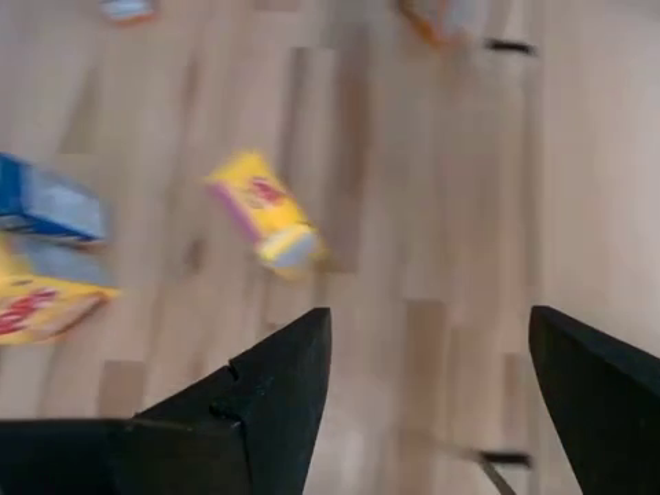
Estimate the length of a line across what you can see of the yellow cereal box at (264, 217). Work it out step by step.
Physical size ≈ 3.8 cm
Endpoints: (246, 231), (292, 197)
Size in the image = √((292 − 246)² + (231 − 197)²) = 57 px
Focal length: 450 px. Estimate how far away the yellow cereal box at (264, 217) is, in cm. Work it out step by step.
Distance = focal length × physical size ÷ size in the image = 450 × 3.8 ÷ 57 = 30.0 cm
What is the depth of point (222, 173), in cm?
29.8
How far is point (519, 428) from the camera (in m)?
0.39
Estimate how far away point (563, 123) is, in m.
0.29
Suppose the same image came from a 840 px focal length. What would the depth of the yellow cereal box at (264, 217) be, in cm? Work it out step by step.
Distance = focal length × physical size ÷ size in the image = 840 × 3.8 ÷ 57 = 56.0 cm
